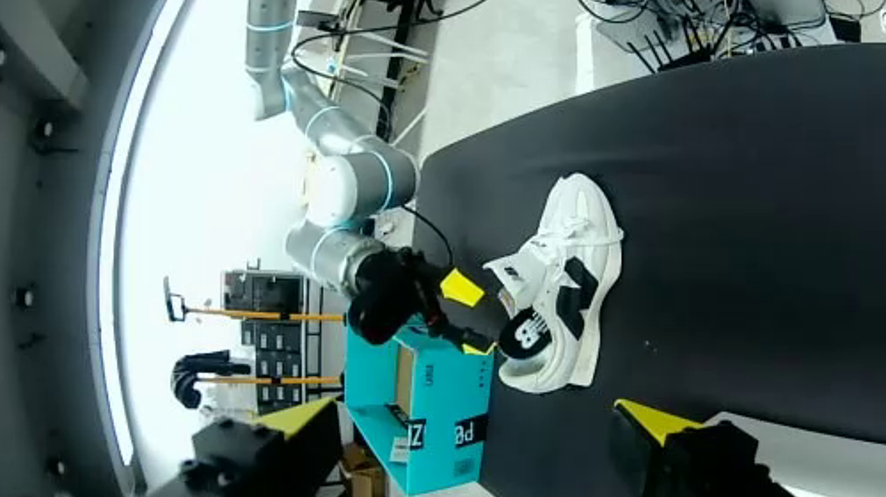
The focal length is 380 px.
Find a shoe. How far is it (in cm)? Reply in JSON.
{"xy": [561, 274], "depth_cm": 42.8}
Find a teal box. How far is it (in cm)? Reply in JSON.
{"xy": [448, 391], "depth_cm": 60.3}
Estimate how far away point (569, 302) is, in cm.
43.3
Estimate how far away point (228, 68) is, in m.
2.479
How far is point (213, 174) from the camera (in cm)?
257.7
